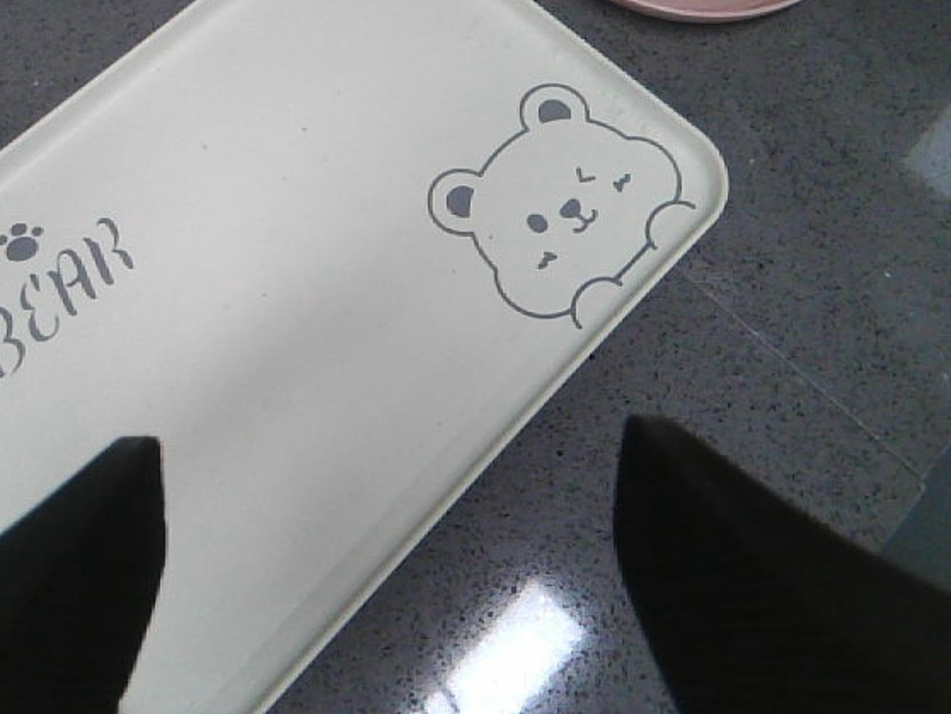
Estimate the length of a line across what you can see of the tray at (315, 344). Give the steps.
Actual size ~ 26.7 cm
Opposite edges: (58, 108), (468, 484)
Size in the image = sqrt((468 - 58)**2 + (484 - 108)**2) = 556 px
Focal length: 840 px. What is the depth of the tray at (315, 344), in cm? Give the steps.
Distance from the camera = focal length * actual size / size in the image = 840 * 26.7 / 556 = 40.3 cm
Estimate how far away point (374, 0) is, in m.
0.451
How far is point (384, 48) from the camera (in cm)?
44.2
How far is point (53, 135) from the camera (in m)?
0.421
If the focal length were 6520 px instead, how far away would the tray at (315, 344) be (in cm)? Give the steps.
Distance from the camera = focal length * actual size / size in the image = 6520 * 26.7 / 556 = 313.1 cm
